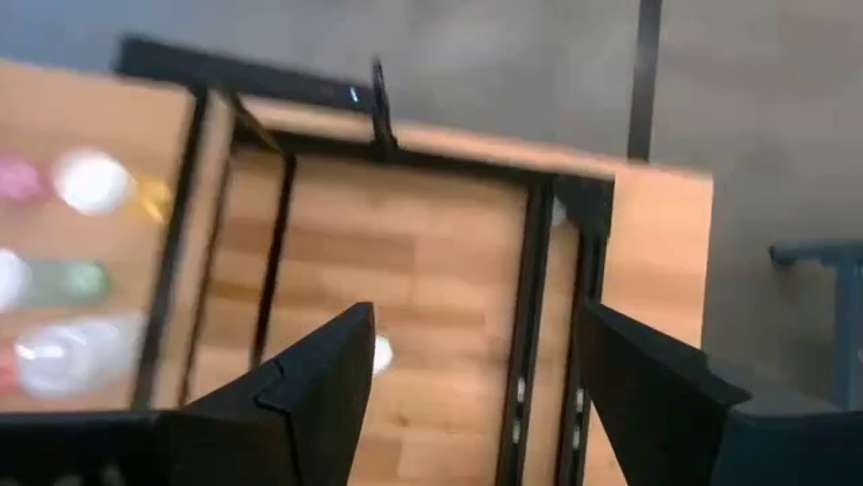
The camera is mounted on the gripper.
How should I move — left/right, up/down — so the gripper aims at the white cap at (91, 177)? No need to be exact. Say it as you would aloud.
Twenty centimetres left; one centimetre up
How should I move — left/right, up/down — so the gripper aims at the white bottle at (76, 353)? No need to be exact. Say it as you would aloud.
Nineteen centimetres left; seven centimetres down
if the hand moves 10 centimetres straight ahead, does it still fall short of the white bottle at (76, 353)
No
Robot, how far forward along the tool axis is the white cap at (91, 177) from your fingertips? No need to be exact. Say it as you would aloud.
Thirteen centimetres
